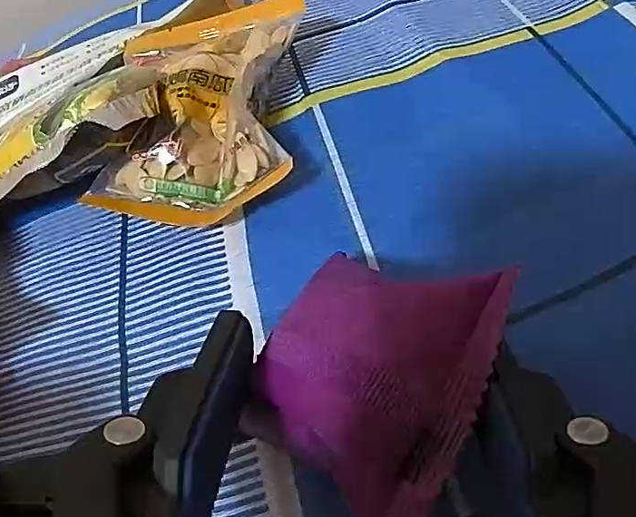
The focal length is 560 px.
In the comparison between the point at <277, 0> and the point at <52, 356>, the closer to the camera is the point at <52, 356>.
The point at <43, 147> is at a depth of 171mm.
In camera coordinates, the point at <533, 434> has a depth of 80mm.
